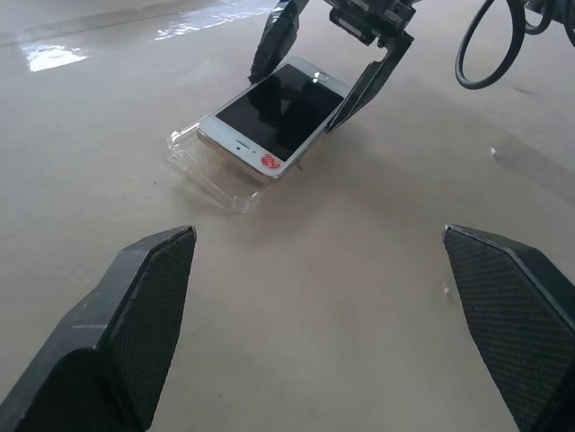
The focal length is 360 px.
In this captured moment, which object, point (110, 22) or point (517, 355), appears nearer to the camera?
point (517, 355)

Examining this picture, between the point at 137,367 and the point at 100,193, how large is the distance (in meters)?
0.133

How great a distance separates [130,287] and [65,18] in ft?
0.981

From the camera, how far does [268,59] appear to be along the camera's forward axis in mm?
230

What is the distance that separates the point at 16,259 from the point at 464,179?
0.830 feet

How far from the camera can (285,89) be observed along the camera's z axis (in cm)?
23.8

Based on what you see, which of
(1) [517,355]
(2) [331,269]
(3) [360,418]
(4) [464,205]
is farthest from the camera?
(4) [464,205]

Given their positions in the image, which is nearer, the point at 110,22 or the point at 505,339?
the point at 505,339

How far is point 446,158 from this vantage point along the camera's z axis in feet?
0.816

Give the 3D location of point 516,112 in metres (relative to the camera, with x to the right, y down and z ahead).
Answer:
(0.205, -0.095, 0.313)

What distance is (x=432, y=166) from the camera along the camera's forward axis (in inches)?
9.45

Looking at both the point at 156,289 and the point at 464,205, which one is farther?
the point at 464,205

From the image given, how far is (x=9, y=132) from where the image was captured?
0.607 ft

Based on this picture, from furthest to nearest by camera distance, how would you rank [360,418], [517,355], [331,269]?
[331,269], [360,418], [517,355]

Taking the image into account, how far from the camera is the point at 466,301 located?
0.286ft

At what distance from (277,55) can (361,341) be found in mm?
186

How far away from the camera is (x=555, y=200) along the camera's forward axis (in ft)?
0.793

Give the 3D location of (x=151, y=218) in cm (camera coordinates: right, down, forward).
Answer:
(-6.6, 0.0, 17.1)

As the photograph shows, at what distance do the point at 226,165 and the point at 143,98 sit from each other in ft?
0.252

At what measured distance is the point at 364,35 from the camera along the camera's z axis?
22.1 cm

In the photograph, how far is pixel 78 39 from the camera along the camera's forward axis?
9.94 inches

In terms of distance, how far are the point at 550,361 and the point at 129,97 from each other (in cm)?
24.1

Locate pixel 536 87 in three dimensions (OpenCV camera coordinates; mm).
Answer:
(251, -132, 352)
